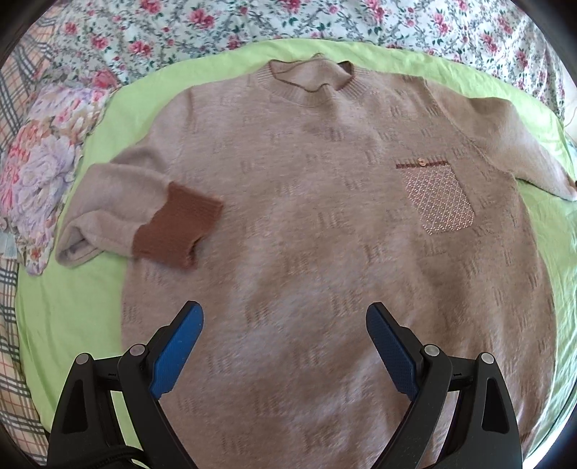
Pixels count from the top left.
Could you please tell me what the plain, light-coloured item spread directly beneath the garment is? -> It is a light green cloth, like a sheet.
Range to the beige knit sweater at pixel [324, 224]? -> around 19.2 centimeters
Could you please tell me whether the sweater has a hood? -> No, the sweater has a plain round neckline.
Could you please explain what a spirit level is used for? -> A spirit level is used to check whether a surface is perfectly horizontal or vertical.
What's the spatial distance between the surface at [270, 113] and the beige knit sweater at pixel [324, 224]? -> around 16.1 centimeters
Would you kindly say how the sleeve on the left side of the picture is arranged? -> Folded back toward the body
